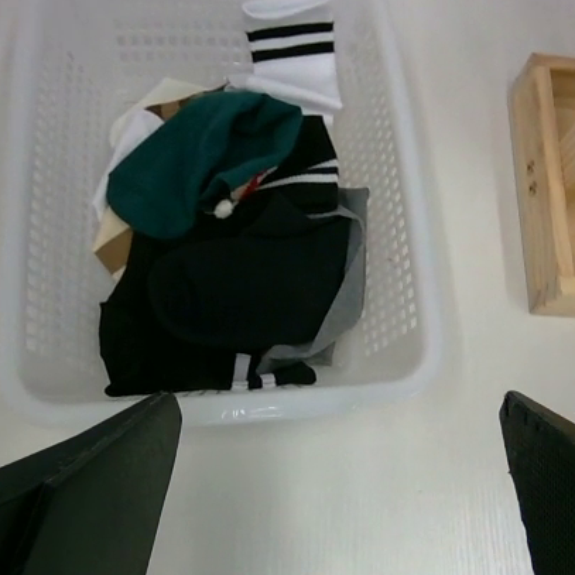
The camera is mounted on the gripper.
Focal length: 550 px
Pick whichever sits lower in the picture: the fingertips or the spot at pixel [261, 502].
the spot at pixel [261, 502]

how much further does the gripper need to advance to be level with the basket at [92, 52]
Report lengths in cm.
37.2cm

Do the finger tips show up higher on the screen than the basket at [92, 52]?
no

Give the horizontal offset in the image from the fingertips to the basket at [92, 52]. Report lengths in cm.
19.6cm to the left

